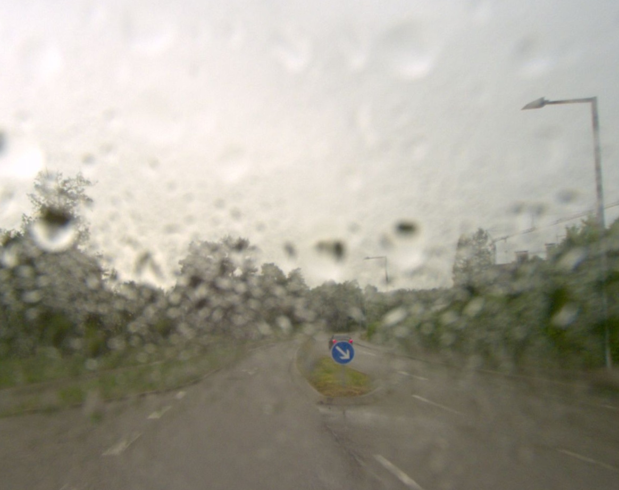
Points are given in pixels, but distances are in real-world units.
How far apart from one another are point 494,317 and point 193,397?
16.5m

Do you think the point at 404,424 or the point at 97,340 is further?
the point at 97,340

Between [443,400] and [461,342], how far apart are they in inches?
640

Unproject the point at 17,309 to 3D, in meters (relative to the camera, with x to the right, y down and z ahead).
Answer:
(-17.89, 3.69, 26.84)

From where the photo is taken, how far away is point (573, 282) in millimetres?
20412

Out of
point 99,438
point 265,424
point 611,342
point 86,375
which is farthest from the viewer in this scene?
point 86,375

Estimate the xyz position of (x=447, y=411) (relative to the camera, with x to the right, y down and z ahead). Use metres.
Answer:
(2.80, 3.49, 10.25)

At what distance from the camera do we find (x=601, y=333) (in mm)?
15847

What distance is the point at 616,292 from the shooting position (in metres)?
15.0

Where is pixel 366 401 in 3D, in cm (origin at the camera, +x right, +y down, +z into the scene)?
(127, 364, 1120)

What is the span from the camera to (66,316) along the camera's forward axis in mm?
20919

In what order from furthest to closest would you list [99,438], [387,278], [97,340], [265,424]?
[387,278]
[97,340]
[265,424]
[99,438]

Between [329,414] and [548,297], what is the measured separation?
496 inches

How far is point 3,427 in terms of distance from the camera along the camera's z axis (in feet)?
26.6

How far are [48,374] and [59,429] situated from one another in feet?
30.1

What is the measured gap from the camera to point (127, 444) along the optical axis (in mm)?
6979

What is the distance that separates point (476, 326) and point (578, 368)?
824cm

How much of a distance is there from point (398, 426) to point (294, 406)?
3.41 metres

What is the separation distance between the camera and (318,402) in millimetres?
11292

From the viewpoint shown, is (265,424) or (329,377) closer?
(265,424)

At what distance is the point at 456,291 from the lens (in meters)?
33.1

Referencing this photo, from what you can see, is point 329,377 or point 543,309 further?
point 543,309

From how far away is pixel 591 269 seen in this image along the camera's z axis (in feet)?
67.0
